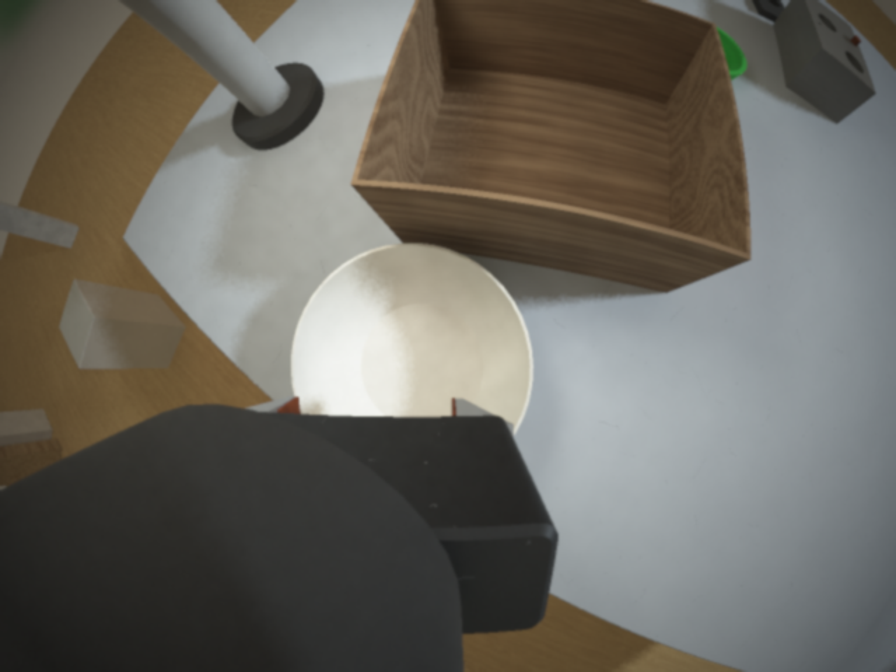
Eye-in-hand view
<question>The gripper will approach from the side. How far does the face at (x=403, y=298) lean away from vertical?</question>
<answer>49°</answer>
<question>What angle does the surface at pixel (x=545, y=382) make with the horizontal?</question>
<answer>0°</answer>
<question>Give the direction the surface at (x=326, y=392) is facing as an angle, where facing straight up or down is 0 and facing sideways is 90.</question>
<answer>58°</answer>
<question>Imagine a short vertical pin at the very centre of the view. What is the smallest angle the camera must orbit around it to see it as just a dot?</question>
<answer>8°</answer>
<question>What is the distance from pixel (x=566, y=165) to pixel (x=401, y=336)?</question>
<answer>6.6 inches</answer>
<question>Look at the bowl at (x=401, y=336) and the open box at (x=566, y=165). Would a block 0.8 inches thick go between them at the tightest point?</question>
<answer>No</answer>
